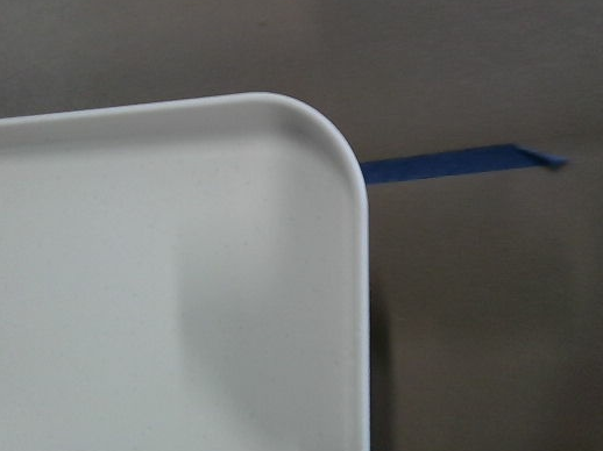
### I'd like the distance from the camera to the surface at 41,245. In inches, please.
About 8.6 in.

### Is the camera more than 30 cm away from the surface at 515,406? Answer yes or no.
No.

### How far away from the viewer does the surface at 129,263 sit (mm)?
About 205 mm.

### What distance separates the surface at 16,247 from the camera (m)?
About 0.220 m.

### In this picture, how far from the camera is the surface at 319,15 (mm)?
About 238 mm.

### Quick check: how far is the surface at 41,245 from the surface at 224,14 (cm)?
About 13.5 cm.

